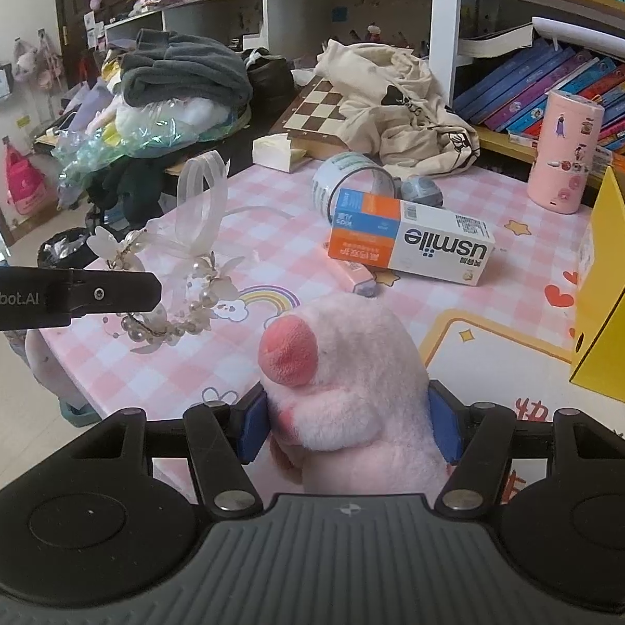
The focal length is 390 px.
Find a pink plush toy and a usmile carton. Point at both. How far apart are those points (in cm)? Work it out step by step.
Pink plush toy: pixel (351, 365), depth ~ 11.6 cm
Usmile carton: pixel (413, 248), depth ~ 34.3 cm
Gap in the image plane ~ 8.6 cm
Depth gap = 34.3 - 11.6 = 22.7 cm
Total distance = sqrt(gap in the image plane**2 + depth gap**2) = sqrt(8.6**2 + 22.7**2) = 24.3 cm
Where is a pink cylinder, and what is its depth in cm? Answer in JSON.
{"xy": [567, 152], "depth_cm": 43.1}
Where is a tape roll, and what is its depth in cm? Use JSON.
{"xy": [351, 183], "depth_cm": 37.3}
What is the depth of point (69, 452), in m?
0.061
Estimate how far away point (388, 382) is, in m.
0.119
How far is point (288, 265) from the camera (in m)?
0.384
